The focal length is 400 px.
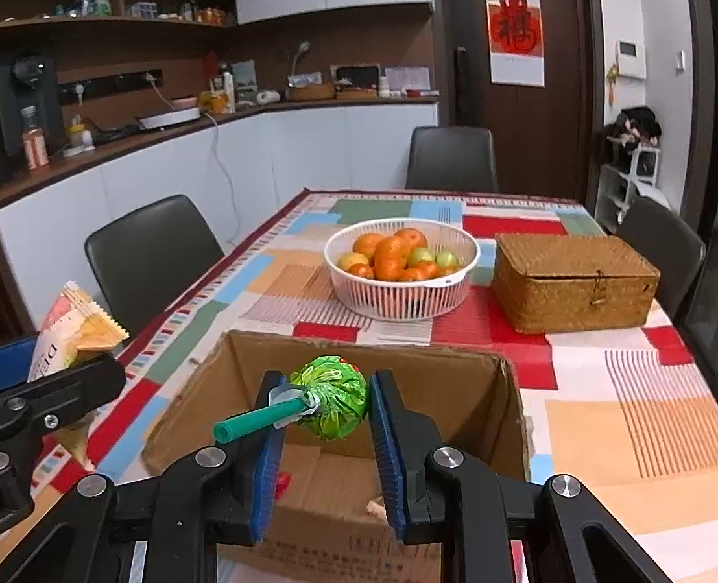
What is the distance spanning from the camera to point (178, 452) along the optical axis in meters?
0.244

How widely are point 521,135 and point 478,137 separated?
76.8 centimetres

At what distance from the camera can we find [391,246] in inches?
26.46

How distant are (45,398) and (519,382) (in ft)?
1.589

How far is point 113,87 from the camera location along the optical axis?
1.344 meters

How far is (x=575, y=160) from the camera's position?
7.046 feet

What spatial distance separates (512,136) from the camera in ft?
7.163

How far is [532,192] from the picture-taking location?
2.327 m

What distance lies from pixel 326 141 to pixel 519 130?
118.4 cm

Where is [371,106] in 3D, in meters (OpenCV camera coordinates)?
(0.073, -0.914, 1.831)

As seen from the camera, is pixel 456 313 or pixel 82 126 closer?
pixel 456 313

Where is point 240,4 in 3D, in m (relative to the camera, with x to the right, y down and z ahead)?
(-0.600, -1.514, 1.646)

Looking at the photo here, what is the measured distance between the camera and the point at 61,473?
0.331m

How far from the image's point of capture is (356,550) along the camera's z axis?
0.199 m

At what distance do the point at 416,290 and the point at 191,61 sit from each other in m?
2.070

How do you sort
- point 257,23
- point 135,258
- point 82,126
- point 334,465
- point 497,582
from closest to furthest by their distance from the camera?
point 497,582 → point 334,465 → point 135,258 → point 82,126 → point 257,23

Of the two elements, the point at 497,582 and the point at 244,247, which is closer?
the point at 497,582

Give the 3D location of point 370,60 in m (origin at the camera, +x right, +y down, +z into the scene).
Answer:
(0.085, -1.276, 1.957)

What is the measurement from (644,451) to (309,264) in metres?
0.656

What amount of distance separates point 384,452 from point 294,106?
209.7cm

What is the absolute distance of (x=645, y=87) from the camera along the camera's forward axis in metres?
1.629

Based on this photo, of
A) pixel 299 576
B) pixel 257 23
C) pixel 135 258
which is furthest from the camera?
pixel 257 23

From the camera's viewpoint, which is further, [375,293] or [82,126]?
[82,126]
